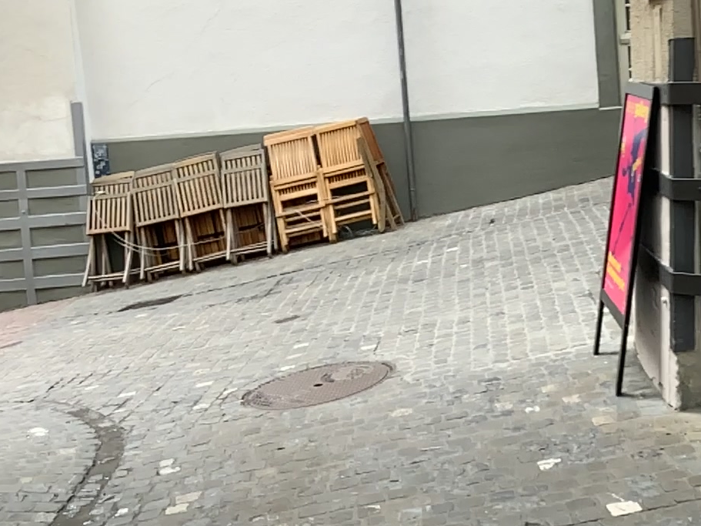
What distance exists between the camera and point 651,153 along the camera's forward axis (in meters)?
4.70

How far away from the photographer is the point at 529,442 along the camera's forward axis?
14.8 ft

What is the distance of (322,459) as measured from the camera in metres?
4.78

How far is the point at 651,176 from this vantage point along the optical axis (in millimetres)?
4714

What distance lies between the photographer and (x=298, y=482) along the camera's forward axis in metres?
4.56
